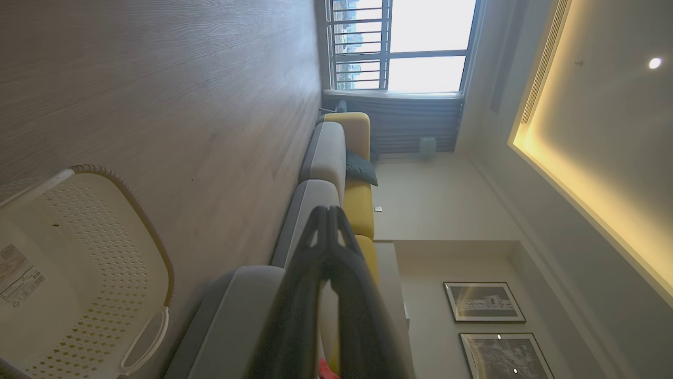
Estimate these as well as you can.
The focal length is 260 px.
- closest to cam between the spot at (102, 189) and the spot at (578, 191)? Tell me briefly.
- Closer: the spot at (102, 189)
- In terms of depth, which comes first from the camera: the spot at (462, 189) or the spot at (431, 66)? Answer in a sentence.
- The spot at (462, 189) sits closer.
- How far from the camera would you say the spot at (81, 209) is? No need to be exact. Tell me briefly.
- Depth: 0.4 meters.
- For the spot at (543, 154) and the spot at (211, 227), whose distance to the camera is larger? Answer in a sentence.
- The spot at (543, 154) lies farther out.
